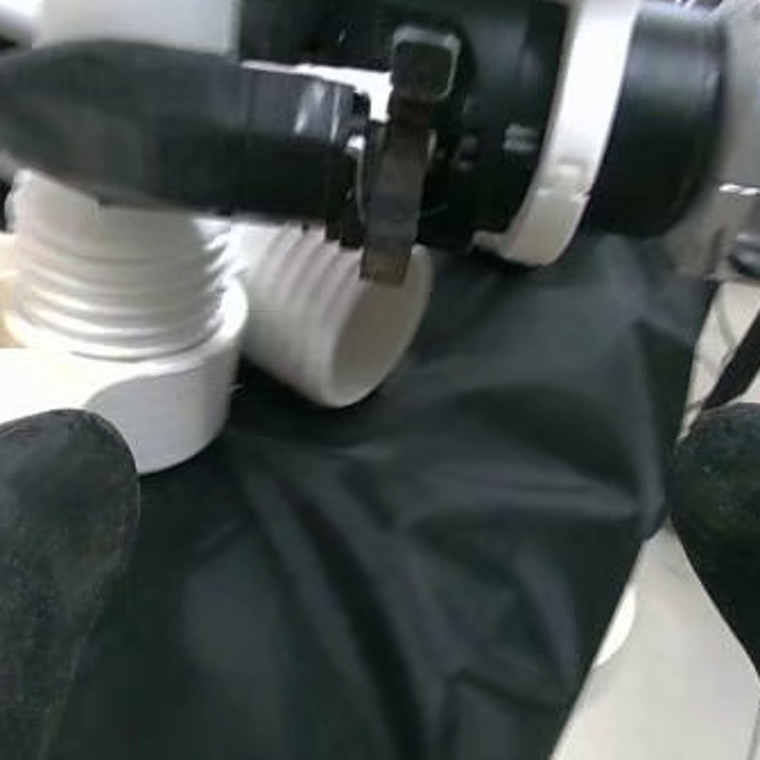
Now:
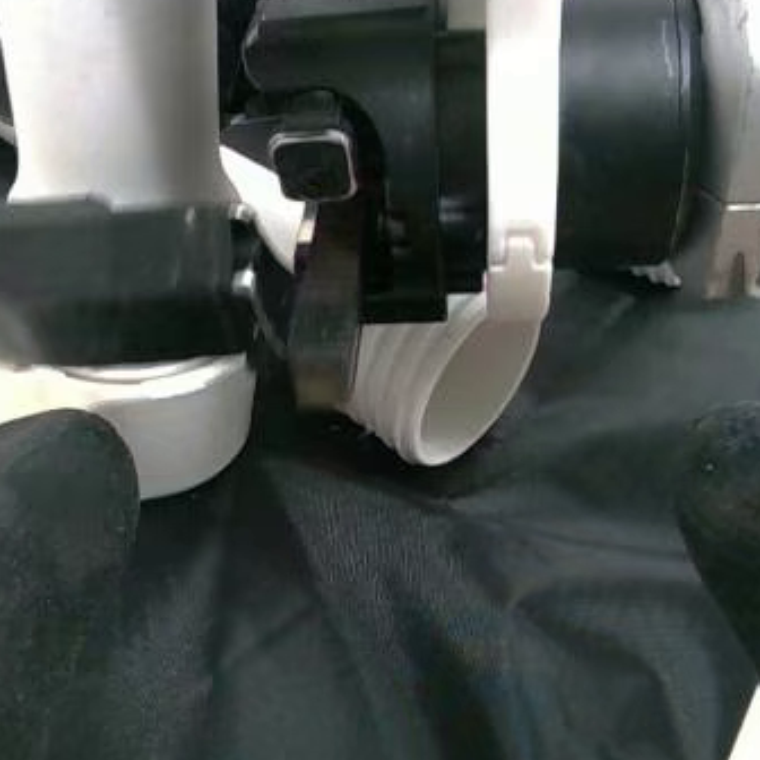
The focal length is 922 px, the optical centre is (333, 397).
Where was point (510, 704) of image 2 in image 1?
[403, 610]
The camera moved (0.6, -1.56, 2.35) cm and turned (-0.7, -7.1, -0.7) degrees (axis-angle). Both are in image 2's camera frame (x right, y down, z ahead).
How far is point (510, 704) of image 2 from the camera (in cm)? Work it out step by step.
Match in image 1: (403, 610)
Lens distortion: small
Without the rotation = (403, 610) rotated by (0.7, 7.1, 0.7) degrees = (517, 603)
Disparity in y = 603 - 704 = -101 px
Pixels from centre = 603 - 397 = 206 px
Depth = (focal length * move down - pixels from centre * move ahead) / disparity = (922 * (-1.56) - 206 * 2.35) / (-101) = (-1438.32 - 484.1) / (-101) = -1922.42 / (-101) = 19.0 cm
